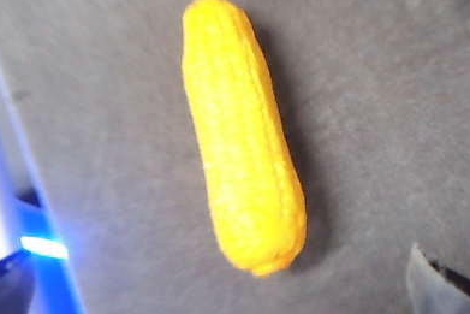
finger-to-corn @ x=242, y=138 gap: 102 mm.
